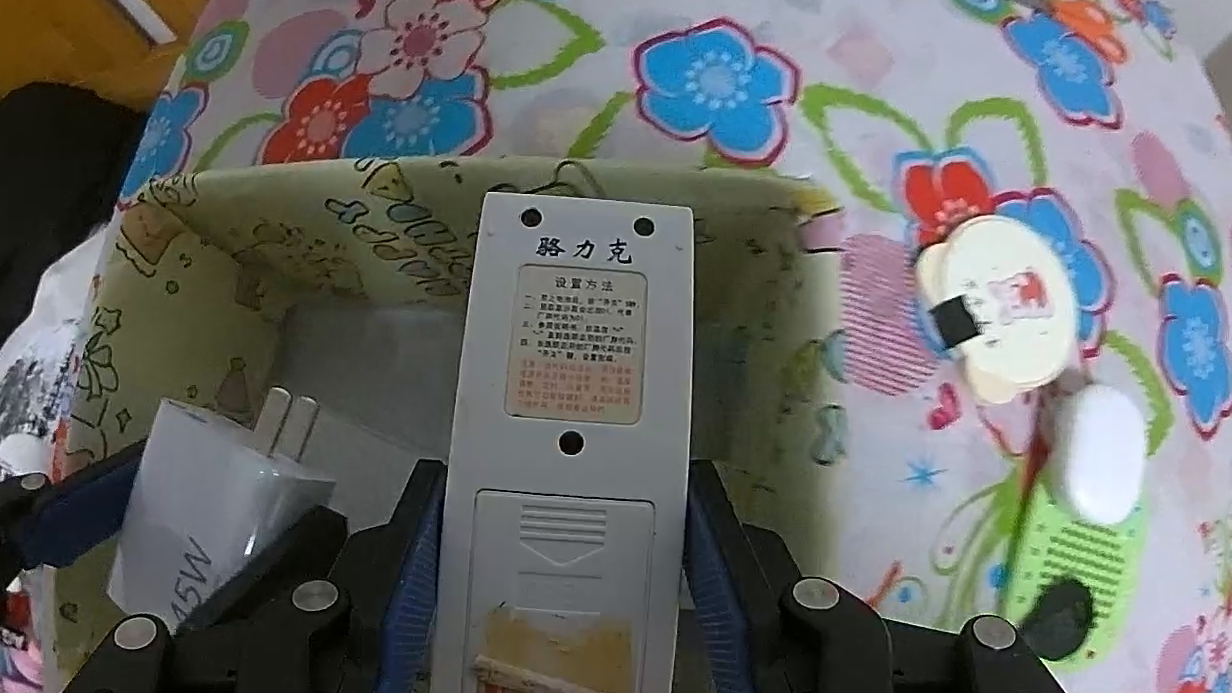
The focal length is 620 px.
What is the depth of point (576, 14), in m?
0.275
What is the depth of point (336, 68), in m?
0.285
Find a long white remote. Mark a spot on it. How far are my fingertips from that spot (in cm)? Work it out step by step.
Where the fingertips would meet: pixel (568, 491), depth ≈ 12.9 cm
Long white remote: pixel (570, 429), depth ≈ 10.9 cm
Forward = object depth − fingertip depth = 10.9 − 12.9 = -2.0 cm
Right of the fingertips ≈ 0.0 cm
Down from the fingertips ≈ -1.7 cm
Distance = √(forward² + right² + down²) = √((-2.0)² + 0.0² + (-1.7)²) = 2.6 cm
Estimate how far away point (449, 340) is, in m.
0.221
